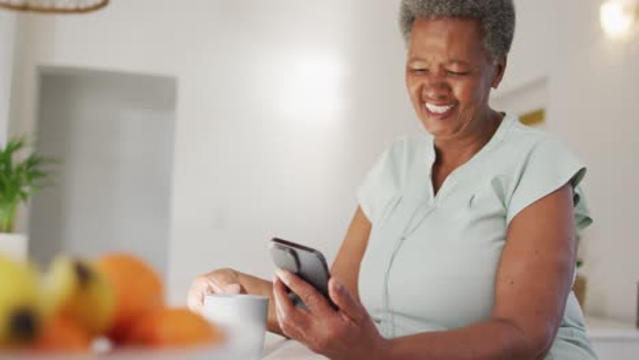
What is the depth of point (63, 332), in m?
0.335
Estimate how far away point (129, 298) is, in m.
0.429
